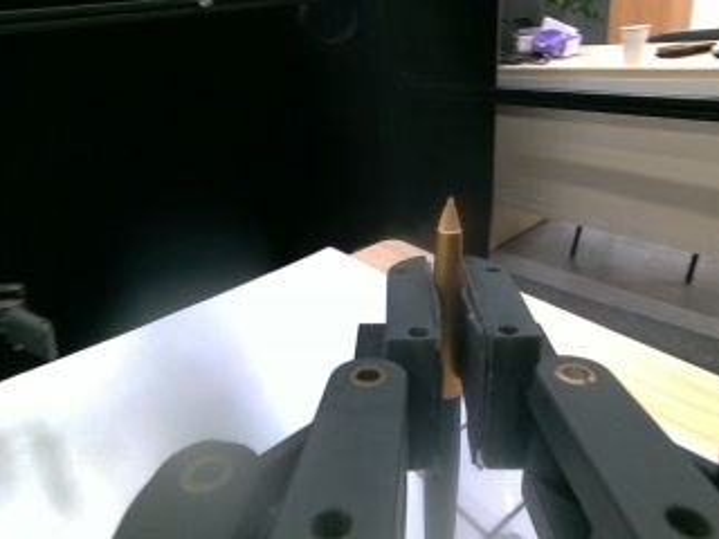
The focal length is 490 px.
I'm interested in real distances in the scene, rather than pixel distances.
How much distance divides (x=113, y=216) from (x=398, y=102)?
0.86m

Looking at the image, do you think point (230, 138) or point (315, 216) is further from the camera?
point (315, 216)

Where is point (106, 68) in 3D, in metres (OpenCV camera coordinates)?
(-0.545, -0.437, 1.103)

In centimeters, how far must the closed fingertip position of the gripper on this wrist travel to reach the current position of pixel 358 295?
43.3

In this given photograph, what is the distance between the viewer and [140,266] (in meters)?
1.24

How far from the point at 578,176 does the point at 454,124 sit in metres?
0.49

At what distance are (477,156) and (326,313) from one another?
96.4 centimetres

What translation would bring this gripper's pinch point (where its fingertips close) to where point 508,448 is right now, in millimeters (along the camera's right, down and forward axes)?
(6, 23, -33)

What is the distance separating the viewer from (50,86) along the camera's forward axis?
105.1 centimetres

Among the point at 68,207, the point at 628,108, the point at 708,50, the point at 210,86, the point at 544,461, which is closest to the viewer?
the point at 544,461

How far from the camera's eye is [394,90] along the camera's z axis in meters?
1.51

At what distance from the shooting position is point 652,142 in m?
1.29

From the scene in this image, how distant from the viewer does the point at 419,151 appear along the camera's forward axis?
1520 millimetres

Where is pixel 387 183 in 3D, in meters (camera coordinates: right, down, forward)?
(0.099, -0.294, 1.659)

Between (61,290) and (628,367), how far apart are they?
1.16m

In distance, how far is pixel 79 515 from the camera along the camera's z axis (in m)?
0.34

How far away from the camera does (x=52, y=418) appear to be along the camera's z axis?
0.44 meters

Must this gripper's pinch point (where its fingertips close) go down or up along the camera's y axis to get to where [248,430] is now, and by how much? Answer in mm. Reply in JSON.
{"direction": "down", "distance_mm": 119}

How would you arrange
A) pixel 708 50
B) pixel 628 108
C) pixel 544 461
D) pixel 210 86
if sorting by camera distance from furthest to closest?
pixel 708 50 → pixel 210 86 → pixel 628 108 → pixel 544 461

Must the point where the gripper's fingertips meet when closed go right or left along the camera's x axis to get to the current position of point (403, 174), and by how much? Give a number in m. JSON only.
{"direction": "right", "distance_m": 0.131}

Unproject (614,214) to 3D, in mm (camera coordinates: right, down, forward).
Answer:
(805, -174, 1471)

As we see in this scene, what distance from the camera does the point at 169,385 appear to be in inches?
17.96

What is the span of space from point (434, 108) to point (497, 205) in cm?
60.3

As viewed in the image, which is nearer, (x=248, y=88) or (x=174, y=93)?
(x=174, y=93)

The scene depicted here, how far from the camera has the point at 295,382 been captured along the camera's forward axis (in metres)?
0.43

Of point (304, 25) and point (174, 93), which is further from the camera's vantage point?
point (304, 25)

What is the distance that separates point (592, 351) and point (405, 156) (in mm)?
1240
